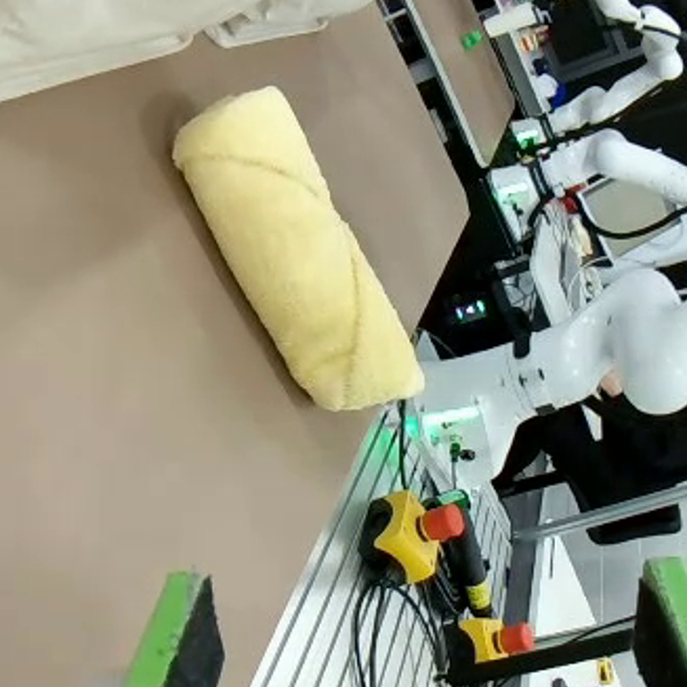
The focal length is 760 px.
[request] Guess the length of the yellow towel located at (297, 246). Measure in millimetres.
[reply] About 214 millimetres.
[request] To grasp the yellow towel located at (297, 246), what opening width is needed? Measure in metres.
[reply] About 0.080 metres.
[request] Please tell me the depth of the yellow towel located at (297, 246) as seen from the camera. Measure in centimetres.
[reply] About 45.1 centimetres.
